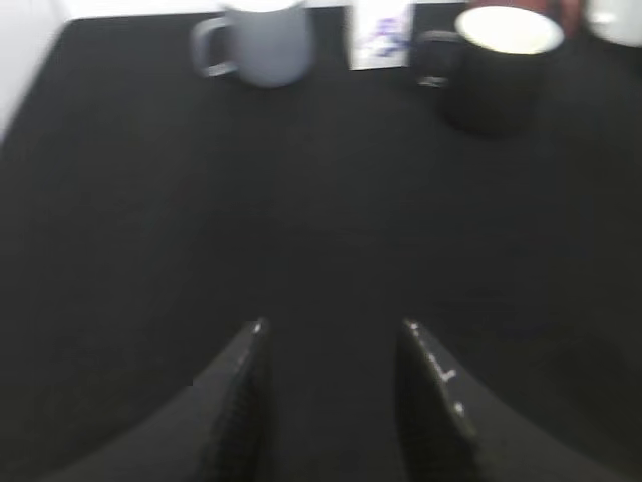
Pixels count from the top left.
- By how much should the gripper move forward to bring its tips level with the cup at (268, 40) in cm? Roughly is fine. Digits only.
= 40
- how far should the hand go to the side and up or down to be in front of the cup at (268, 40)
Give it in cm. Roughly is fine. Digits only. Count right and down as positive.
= -5, -7
